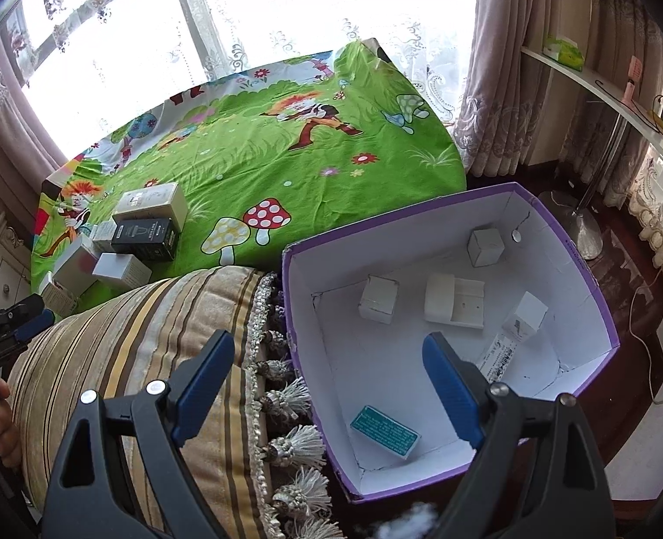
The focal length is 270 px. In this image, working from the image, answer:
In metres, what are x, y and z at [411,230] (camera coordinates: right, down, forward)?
(0.091, -0.044, 0.293)

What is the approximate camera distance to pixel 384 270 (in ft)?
1.131

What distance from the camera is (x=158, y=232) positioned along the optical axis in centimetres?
26.8

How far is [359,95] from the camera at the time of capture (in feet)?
1.363

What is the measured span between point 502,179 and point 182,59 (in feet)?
4.480

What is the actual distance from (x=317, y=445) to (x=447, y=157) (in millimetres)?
353

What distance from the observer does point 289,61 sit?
1.893 feet

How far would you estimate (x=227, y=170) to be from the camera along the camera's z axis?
0.373 m

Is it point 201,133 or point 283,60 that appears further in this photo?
point 283,60

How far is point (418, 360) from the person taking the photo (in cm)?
28.9

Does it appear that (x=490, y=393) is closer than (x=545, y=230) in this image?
Yes

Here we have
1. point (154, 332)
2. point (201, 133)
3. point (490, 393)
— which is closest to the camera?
point (490, 393)

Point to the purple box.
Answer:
(587, 271)

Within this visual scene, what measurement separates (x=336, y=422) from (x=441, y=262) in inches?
9.81

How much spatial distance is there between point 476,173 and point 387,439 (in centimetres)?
111.8

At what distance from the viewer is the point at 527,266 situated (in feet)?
0.974

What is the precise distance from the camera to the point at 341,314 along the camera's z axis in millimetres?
334

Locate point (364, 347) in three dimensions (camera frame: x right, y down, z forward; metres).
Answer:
(0.040, 0.093, 0.308)
